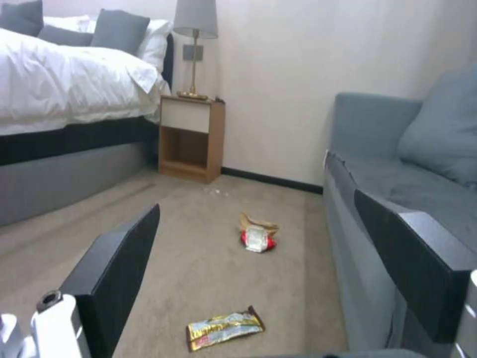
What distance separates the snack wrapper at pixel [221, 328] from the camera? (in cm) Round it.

That's 62 cm.

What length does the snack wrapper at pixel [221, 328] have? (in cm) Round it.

20 cm or so.

